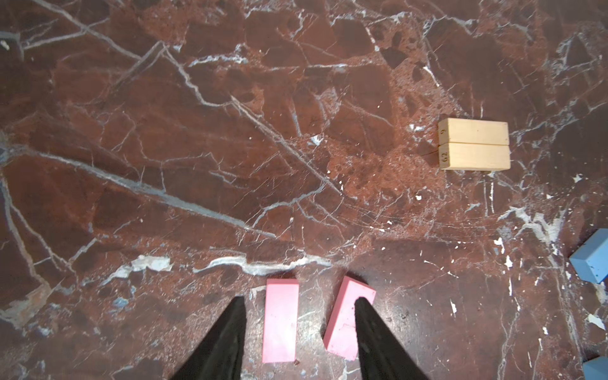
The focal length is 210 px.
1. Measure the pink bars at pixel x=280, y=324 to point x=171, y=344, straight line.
Approximately 0.095 m.
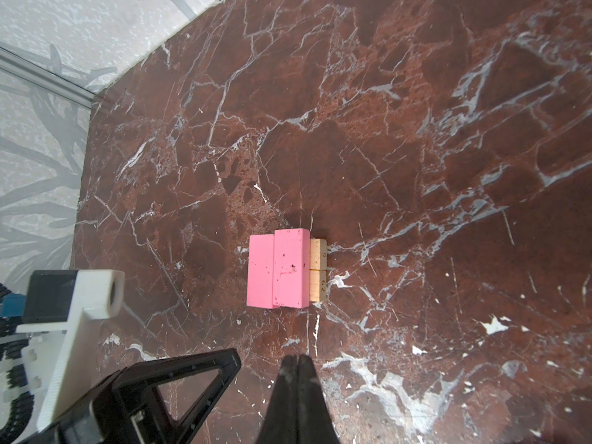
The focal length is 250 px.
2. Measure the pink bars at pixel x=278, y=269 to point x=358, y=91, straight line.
Approximately 0.168 m.
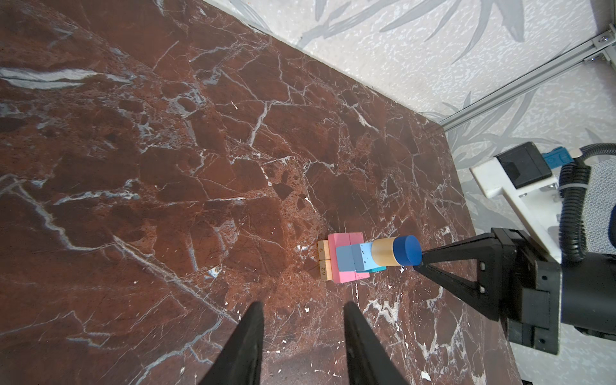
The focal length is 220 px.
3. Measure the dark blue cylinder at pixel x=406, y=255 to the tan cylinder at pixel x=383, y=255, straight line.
Approximately 0.028 m.
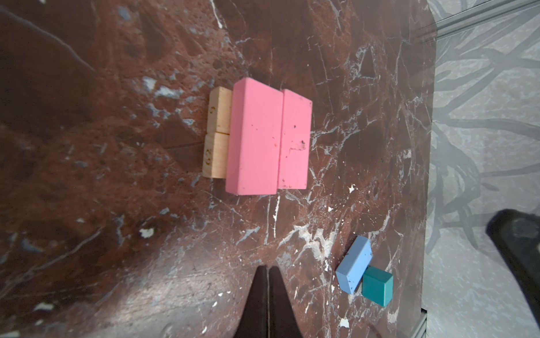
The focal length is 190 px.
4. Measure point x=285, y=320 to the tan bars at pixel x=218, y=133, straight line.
Approximately 0.088 m.
